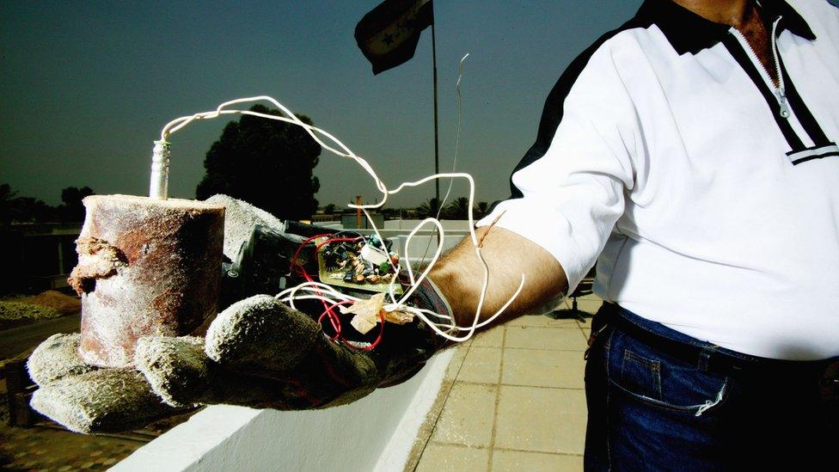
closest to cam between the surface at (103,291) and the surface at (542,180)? The surface at (103,291).
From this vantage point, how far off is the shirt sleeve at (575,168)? About 45.5 centimetres.
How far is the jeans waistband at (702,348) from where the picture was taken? About 48.4 centimetres.
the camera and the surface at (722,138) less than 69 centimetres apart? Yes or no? Yes.
